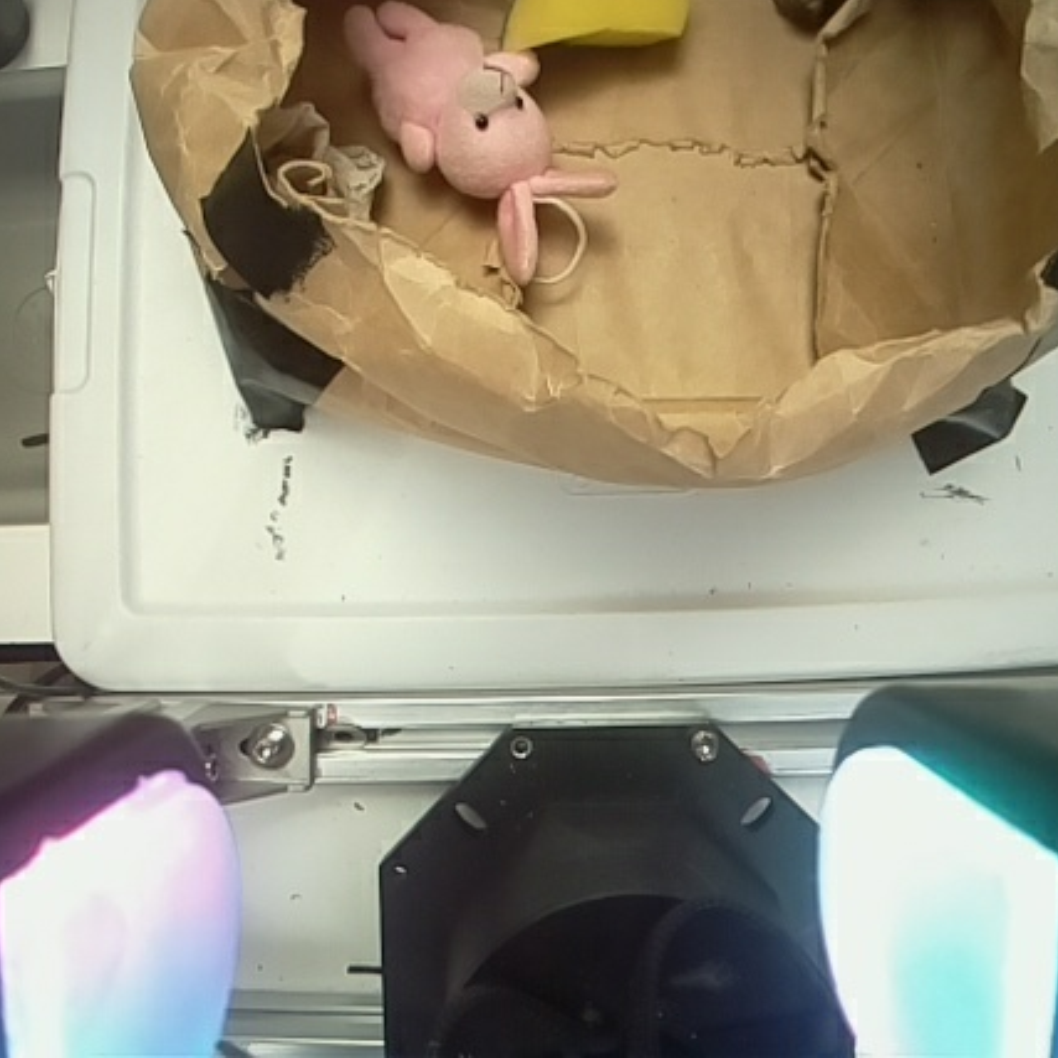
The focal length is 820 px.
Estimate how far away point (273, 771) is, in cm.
27.4
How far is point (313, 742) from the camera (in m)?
0.28
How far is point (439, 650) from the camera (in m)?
0.28
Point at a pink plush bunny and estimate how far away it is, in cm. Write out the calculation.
Location: (454, 105)
Edges: (414, 170), (528, 95)
Size in the image = sqrt((528 - 414)^2 + (170 - 95)^2) = 136 px
Actual size ≈ 4.4 cm
Distance from the camera = focal length * actual size / size in the image = 820 * 4.4 / 136 = 26.5 cm
